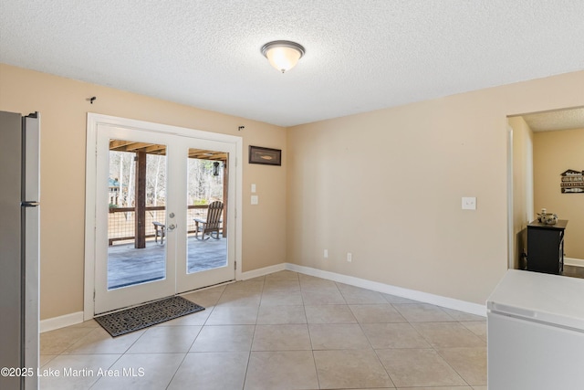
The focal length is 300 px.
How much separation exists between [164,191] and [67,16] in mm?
2091

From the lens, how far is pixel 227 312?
3334 millimetres

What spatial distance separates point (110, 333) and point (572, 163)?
753cm

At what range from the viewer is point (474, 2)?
5.92 ft

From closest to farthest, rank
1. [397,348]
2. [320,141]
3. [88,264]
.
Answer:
1. [397,348]
2. [88,264]
3. [320,141]

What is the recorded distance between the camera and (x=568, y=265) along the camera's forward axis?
5.38 meters

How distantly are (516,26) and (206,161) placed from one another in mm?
3541

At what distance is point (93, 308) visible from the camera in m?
3.17

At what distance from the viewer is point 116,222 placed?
3.36 metres

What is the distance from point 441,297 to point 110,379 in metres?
3.39

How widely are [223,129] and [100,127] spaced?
5.12 feet

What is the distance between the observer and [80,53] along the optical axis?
2.48 metres

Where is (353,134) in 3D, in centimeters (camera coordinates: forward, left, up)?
(437, -90, 88)

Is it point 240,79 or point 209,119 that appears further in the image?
point 209,119

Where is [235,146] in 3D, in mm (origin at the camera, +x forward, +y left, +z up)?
(4500, 845, 728)

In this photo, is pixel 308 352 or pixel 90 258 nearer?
pixel 308 352

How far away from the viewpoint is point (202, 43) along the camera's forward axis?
2311mm

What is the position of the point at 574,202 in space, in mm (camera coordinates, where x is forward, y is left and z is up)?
(5430, -5131, -133)

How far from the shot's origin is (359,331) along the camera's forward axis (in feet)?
9.52

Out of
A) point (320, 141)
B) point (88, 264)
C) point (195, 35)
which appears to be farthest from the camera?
point (320, 141)

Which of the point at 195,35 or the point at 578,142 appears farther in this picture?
the point at 578,142

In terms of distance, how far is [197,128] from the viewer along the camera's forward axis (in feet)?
13.3

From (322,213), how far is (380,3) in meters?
3.28
